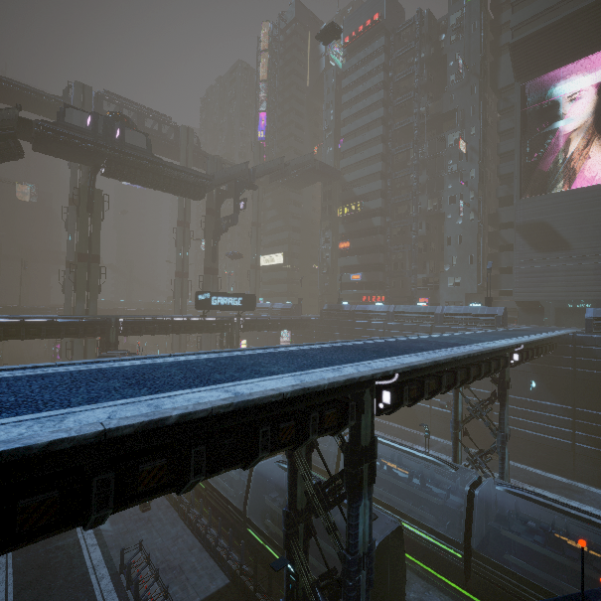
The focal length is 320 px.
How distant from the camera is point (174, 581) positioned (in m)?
15.6

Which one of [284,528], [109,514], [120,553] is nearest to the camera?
[109,514]

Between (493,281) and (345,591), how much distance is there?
144 ft

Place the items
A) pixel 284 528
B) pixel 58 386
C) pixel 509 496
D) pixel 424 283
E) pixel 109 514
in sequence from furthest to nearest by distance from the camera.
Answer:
pixel 424 283 > pixel 509 496 > pixel 284 528 > pixel 58 386 > pixel 109 514

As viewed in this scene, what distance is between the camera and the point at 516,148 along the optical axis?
128 ft

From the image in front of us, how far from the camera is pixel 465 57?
4527 centimetres

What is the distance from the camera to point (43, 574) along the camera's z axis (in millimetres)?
15858

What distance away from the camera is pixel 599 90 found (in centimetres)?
4576

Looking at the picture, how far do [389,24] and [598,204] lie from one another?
4447 centimetres

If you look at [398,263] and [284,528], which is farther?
[398,263]

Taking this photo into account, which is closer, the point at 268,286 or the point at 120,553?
the point at 120,553

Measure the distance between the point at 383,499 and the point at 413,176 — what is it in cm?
4389

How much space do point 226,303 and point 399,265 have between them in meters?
29.7

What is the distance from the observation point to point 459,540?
51.5 feet

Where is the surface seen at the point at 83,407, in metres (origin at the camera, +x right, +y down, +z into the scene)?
(-2.85, 1.41, 4.22)

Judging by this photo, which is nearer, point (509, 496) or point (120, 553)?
point (120, 553)

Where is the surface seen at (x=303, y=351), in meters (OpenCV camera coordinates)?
(0.10, 1.62, 10.20)

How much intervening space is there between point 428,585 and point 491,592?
3.49m

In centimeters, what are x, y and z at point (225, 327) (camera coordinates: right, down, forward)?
(-908, 325, 3894)

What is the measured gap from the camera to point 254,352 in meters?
9.69

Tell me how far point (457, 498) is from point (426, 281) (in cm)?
3663

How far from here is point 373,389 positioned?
30.7 feet

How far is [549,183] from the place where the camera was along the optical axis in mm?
51652
